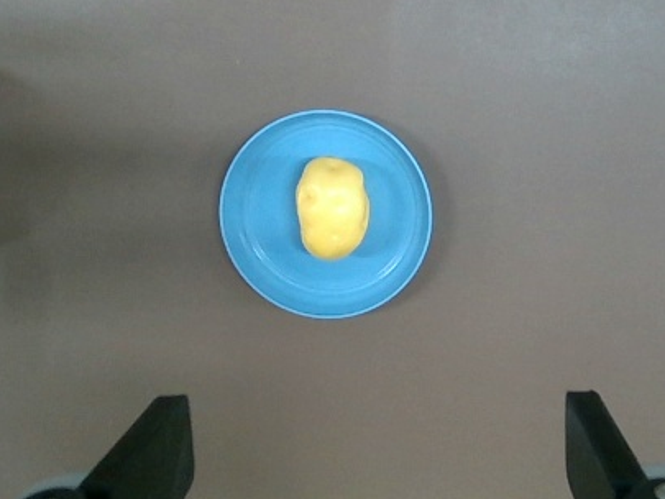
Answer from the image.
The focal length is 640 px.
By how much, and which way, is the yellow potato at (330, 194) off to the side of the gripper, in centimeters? left: 6.3cm
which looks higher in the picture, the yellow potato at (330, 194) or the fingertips the yellow potato at (330, 194)
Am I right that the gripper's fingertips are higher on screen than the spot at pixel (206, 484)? yes
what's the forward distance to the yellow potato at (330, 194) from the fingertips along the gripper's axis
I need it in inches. 15.4in
